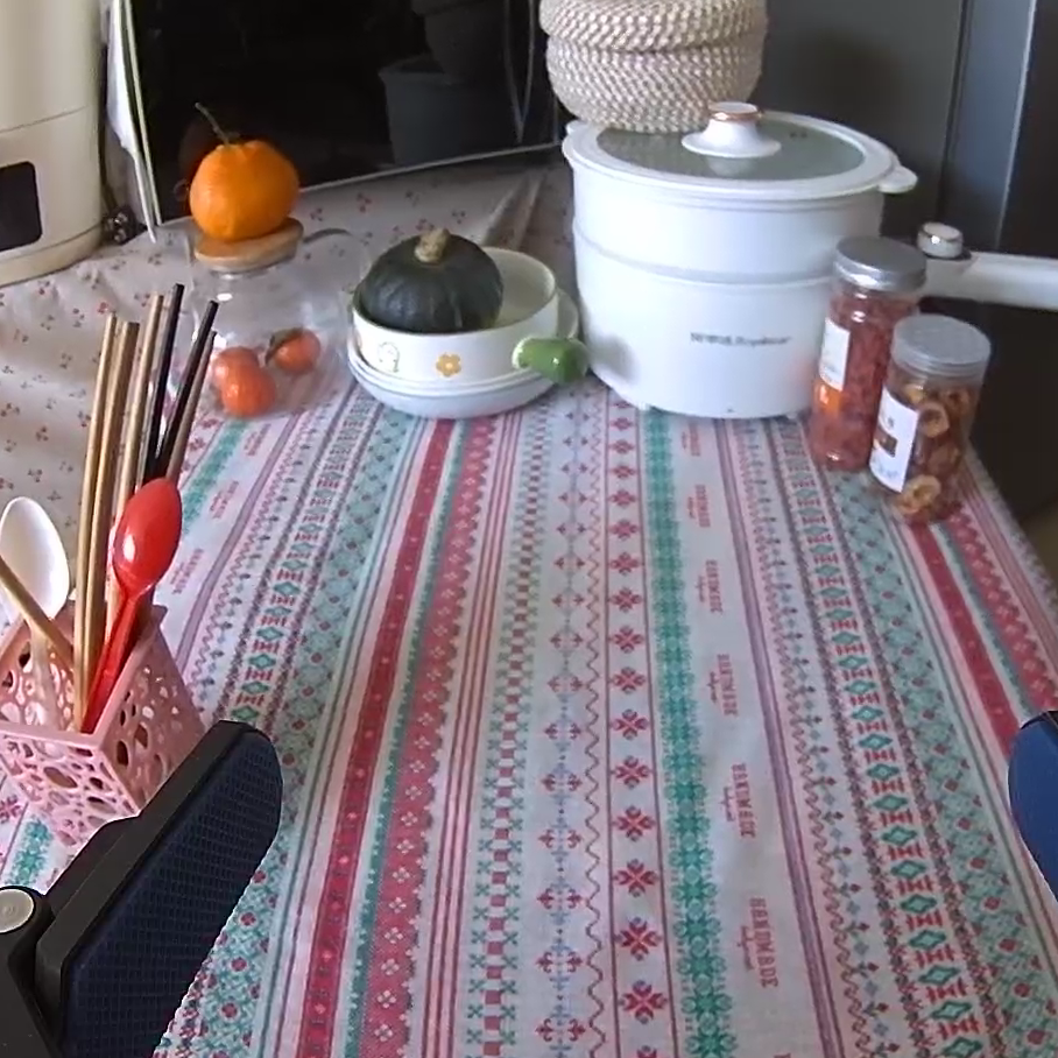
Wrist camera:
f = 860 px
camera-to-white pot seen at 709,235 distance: 20.5 inches.
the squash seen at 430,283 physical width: 4.0 inches.
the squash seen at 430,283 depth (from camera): 22.7 inches.
